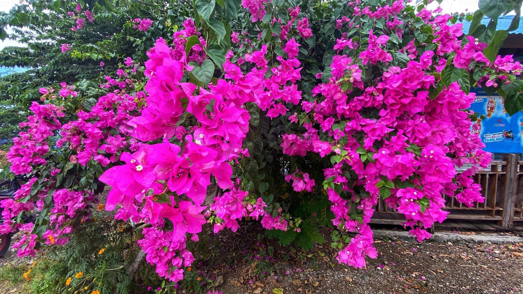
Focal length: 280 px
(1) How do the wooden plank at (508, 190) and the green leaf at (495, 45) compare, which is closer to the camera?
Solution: the green leaf
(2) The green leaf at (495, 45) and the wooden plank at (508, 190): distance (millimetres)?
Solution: 2800 millimetres
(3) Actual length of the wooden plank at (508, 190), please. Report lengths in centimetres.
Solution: 72.2 centimetres
